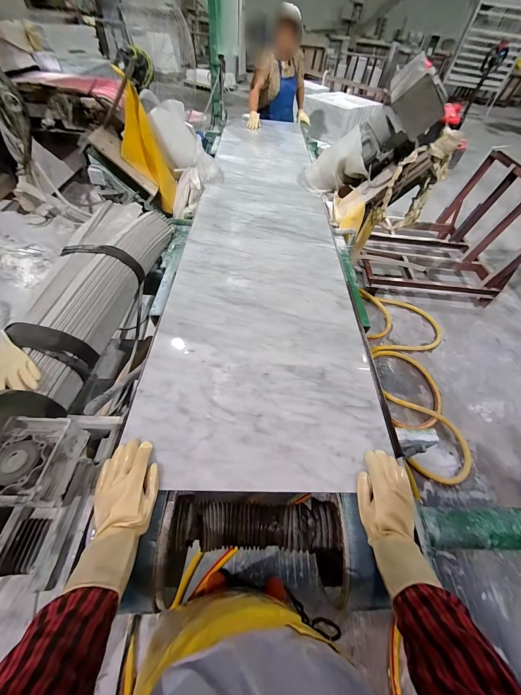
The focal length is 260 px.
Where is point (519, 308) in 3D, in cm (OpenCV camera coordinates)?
(199.9, -30.1, 195.3)

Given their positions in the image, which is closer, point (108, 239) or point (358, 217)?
point (108, 239)

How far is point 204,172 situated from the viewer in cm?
125.6

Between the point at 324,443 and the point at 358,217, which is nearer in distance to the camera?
the point at 324,443

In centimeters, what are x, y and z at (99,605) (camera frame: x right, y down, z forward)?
(-18.9, 30.3, 32.0)

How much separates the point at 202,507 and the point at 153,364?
1.180ft

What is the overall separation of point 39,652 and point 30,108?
2500 millimetres

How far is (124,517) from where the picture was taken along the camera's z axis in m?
0.456

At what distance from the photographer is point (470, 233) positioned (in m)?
2.056

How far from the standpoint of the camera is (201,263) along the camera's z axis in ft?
3.021

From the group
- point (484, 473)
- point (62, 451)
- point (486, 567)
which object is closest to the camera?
point (62, 451)

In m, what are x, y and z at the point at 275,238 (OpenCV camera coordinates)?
(0.065, -0.453, 1.064)

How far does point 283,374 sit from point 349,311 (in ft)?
1.095

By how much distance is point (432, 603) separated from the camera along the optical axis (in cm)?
32.3

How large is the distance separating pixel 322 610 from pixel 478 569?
70.2cm

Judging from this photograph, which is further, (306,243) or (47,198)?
(47,198)

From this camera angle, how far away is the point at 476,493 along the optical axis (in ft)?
4.128

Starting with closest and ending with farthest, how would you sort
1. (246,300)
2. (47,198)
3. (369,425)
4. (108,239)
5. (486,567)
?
(369,425)
(246,300)
(108,239)
(486,567)
(47,198)

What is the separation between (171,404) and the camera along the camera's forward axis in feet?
2.036

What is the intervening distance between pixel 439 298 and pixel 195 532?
2123mm

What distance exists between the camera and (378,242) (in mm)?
2330

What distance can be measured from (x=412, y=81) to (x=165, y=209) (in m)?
1.107

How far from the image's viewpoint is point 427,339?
1770 mm
